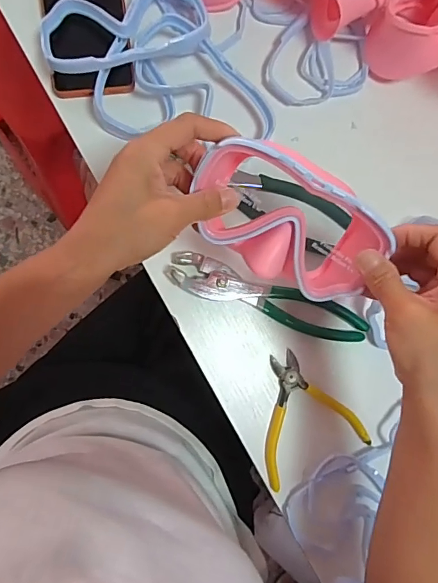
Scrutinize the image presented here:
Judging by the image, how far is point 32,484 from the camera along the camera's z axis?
0.283 m

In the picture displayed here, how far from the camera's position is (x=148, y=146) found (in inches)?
10.83

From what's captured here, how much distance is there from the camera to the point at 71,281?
0.898 feet

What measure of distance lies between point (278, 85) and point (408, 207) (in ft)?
0.610

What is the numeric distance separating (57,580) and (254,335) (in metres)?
0.265

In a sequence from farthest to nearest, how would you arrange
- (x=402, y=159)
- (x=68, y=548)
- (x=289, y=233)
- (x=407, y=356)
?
(x=402, y=159) > (x=289, y=233) > (x=407, y=356) > (x=68, y=548)

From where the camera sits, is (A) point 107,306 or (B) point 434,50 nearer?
(B) point 434,50

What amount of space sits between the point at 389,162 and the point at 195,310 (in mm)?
259

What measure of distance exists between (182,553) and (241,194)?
0.307 m

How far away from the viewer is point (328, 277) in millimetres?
361

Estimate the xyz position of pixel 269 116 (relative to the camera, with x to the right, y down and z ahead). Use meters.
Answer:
(0.048, -0.166, 0.424)

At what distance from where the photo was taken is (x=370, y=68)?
0.462 meters

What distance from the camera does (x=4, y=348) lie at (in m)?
0.304

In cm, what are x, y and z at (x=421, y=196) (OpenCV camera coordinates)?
(21.4, -10.1, 48.5)

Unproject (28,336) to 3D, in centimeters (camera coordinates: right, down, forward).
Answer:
(-13.4, 3.1, 30.8)

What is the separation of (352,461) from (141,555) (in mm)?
253

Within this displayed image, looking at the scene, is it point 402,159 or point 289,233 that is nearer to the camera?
point 289,233

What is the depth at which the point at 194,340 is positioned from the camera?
17.06 inches

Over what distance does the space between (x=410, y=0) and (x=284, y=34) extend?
131 mm

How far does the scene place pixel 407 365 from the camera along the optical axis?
29.4cm

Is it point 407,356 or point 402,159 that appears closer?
point 407,356

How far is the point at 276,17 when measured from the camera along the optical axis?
448 millimetres

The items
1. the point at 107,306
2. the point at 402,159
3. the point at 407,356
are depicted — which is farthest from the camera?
the point at 107,306
